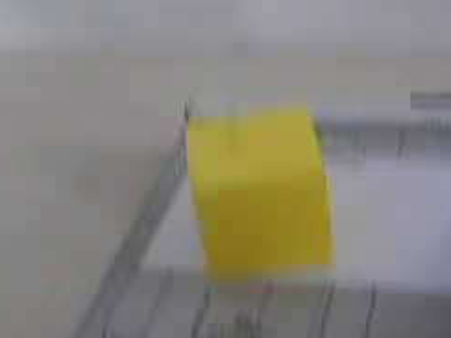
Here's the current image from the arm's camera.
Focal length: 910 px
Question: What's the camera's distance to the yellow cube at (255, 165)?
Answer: Somewhere near 40.7 cm.

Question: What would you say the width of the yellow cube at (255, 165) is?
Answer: About 5.9 cm.

